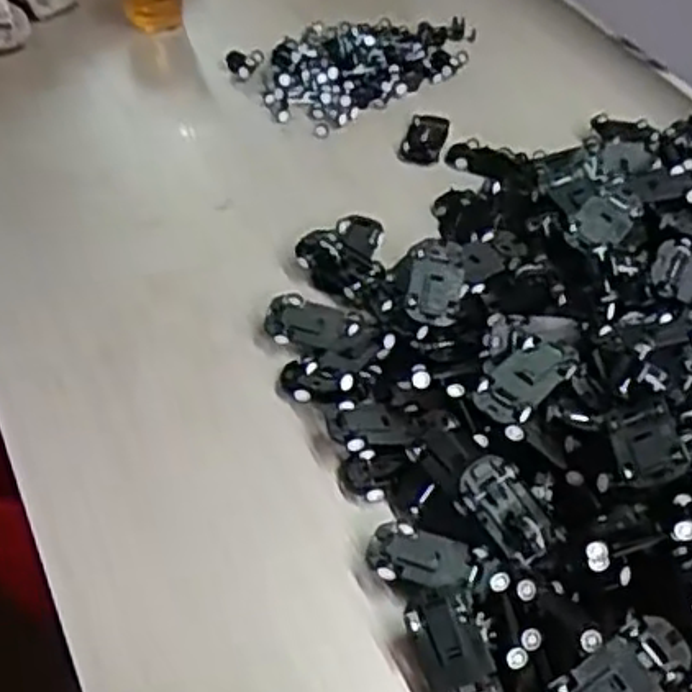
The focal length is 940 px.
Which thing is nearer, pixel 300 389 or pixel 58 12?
pixel 300 389

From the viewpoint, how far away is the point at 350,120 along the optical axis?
73.8 cm

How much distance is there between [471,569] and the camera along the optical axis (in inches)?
17.40

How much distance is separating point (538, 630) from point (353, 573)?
0.095 m

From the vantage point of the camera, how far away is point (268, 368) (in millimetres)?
550

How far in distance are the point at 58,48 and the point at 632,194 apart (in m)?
0.496

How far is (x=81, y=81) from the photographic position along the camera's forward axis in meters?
0.772

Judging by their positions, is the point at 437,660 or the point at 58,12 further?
the point at 58,12

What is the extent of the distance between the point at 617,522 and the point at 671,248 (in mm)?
170

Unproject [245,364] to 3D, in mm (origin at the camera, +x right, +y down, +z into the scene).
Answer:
(-59, 12, 550)

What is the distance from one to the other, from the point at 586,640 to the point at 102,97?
0.564m

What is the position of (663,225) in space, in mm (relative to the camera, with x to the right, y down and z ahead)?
(181, -68, 537)

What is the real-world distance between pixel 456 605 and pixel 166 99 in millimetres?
505

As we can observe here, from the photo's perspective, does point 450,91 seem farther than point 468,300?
Yes

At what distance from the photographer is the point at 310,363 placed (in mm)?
537

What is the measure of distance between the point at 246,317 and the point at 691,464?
275 millimetres

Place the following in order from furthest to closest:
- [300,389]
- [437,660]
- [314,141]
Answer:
[314,141] → [300,389] → [437,660]

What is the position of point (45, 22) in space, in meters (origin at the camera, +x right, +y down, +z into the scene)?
(-0.254, -0.272, 0.816)

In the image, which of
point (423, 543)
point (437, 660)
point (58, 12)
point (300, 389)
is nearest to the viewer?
point (437, 660)

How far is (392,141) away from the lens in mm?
720

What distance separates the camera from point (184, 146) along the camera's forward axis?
0.716 meters

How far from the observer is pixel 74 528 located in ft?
1.568

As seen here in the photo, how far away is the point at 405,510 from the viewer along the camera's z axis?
0.477m
